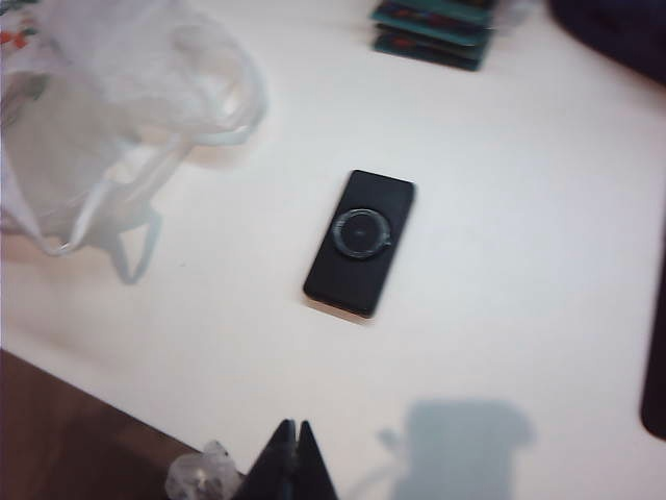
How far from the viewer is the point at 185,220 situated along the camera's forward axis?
503 millimetres

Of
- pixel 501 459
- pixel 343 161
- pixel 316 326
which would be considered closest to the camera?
pixel 501 459

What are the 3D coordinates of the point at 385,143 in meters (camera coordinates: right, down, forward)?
(0.050, -0.113, 0.507)

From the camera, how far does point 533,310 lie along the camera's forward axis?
411 mm

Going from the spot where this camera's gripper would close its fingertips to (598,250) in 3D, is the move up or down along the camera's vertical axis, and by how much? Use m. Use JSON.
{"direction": "up", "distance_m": 0.035}

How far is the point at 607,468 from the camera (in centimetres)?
35.5

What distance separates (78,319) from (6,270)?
0.115 metres

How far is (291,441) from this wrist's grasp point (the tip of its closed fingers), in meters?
0.005

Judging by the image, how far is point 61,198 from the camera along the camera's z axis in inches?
19.77

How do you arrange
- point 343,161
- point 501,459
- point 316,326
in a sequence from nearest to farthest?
point 501,459 → point 316,326 → point 343,161

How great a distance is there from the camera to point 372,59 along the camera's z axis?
22.00 inches

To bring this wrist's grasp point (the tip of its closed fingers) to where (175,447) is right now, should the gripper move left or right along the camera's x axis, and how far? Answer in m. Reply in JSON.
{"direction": "left", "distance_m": 0.130}

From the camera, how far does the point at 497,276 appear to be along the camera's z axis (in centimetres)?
42.8

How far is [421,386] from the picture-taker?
1.307 ft

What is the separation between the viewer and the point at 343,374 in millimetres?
412

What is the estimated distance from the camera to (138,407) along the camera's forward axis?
425 millimetres

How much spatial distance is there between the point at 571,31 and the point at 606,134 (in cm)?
14.1

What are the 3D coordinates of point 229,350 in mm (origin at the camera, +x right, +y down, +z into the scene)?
(-101, 94, 435)

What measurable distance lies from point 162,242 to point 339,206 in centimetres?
19.1

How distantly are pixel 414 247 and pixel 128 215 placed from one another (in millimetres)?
309

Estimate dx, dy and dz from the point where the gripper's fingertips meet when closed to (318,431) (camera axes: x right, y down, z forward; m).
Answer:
(-0.008, 0.115, 0.299)

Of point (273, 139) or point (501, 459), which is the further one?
point (273, 139)

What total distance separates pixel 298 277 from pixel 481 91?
285mm

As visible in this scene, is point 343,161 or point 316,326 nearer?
point 316,326

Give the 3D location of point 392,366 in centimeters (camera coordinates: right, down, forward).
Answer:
(4.6, 10.2, 40.9)

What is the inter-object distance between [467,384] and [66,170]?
461mm
